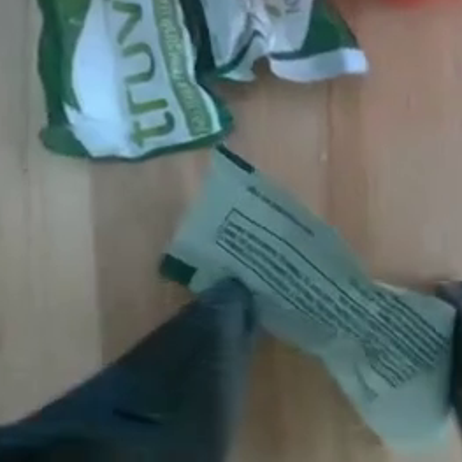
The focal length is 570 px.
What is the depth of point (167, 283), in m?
0.100
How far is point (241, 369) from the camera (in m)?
0.099
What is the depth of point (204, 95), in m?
0.098
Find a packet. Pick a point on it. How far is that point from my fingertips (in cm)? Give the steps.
Where the fingertips would meet: at (346, 302), depth ≈ 10.9 cm
Packet: at (369, 325), depth ≈ 9.1 cm
Ahead = object depth - fingertip depth = 9.1 - 10.9 = -1.8 cm
Right of the fingertips ≈ 0.2 cm
Down from the fingertips ≈ 0.1 cm
Straight-line distance = √(ahead² + right² + down²) = √((-1.8)² + 0.2² + 0.1²) = 1.8 cm
